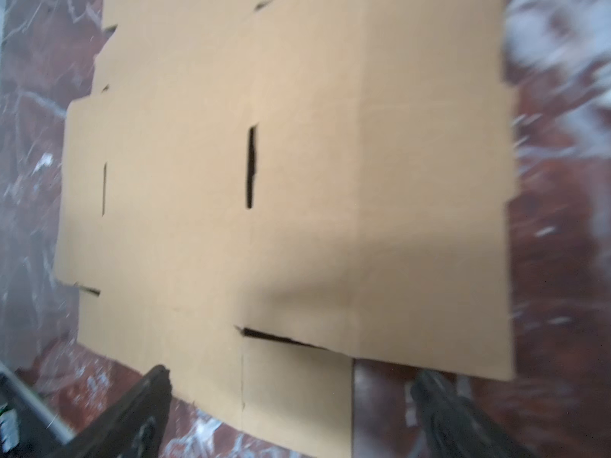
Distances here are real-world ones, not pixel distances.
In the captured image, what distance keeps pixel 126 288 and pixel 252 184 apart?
133mm

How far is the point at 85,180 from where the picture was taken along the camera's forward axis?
22.4 cm

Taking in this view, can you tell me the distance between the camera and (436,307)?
0.10 meters

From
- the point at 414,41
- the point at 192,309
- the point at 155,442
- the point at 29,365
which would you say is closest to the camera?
the point at 155,442

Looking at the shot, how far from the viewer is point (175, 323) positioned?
15.8 centimetres

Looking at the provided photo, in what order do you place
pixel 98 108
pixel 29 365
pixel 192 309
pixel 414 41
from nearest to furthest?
pixel 414 41 < pixel 192 309 < pixel 98 108 < pixel 29 365

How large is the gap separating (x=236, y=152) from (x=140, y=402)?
0.11 m

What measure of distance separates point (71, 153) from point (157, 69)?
14.6cm

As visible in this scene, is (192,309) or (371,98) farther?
(192,309)

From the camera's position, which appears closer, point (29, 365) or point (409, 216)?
point (409, 216)

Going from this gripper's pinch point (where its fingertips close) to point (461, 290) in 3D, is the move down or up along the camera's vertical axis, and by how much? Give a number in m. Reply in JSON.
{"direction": "up", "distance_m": 0.031}

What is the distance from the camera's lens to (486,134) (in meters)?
0.10

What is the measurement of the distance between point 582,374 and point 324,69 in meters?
0.14

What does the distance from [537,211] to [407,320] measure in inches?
2.18

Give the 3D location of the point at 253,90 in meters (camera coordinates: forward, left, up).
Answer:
(0.136, 0.028, 0.069)

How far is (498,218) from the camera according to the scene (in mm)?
94

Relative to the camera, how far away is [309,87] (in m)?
0.12

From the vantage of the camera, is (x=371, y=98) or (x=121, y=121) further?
(x=121, y=121)

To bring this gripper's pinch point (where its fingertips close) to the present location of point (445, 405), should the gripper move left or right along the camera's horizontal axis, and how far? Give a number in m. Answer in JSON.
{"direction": "right", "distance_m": 0.047}

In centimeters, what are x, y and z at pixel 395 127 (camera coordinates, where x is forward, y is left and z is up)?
(10.7, -3.6, 3.8)

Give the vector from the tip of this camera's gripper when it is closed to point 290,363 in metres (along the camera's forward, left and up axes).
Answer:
(0.028, 0.002, -0.009)

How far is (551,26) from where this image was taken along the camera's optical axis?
0.09 m

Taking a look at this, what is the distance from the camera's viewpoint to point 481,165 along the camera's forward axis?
0.10 m

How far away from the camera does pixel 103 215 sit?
206mm

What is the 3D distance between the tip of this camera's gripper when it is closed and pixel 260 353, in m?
0.04

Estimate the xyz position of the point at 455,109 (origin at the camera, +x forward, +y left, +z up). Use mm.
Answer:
(100, -56, 42)

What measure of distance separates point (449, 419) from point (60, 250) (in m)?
0.33
